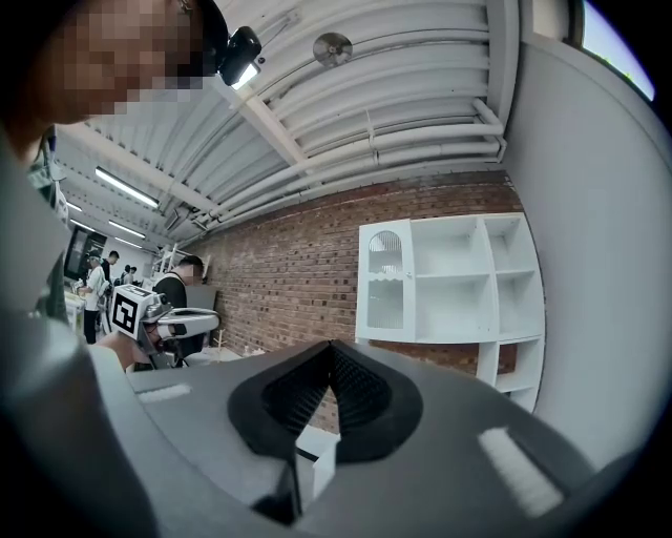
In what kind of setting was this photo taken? The photo was taken indoors, in a large room with a brick wall and exposed pipes along the ceiling.
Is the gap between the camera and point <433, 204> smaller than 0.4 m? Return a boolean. False
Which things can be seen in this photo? The view includes a white cabinet with shelves, a brick wall, ceiling pipes, lights, several people, a device bearing a black-and-white square marker, and dark gripper jaws.
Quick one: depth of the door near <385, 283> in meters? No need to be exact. 0.8 m.
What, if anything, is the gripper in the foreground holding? The gripper does not appear to be holding anything.
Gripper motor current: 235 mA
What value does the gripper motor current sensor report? The gripper motor current sensor reports 235 mA.
